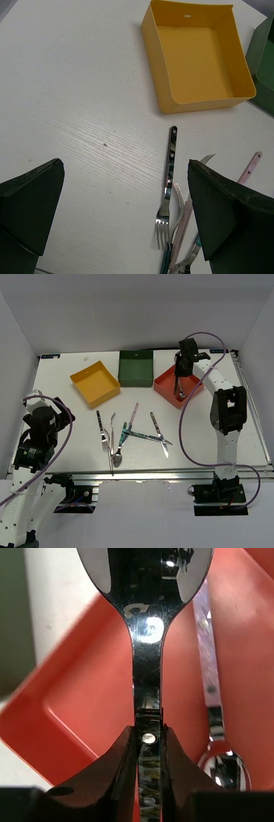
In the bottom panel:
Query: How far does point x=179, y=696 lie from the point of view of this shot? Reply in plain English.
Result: Depth: 23.0 centimetres.
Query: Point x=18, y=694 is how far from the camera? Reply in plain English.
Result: Roughly 20.9 centimetres.
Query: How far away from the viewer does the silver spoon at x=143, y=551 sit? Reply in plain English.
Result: The depth is 10.3 centimetres.
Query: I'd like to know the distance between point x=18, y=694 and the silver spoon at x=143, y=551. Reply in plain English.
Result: They're about 14.1 centimetres apart.
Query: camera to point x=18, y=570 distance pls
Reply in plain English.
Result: I'd say 23.2 centimetres.
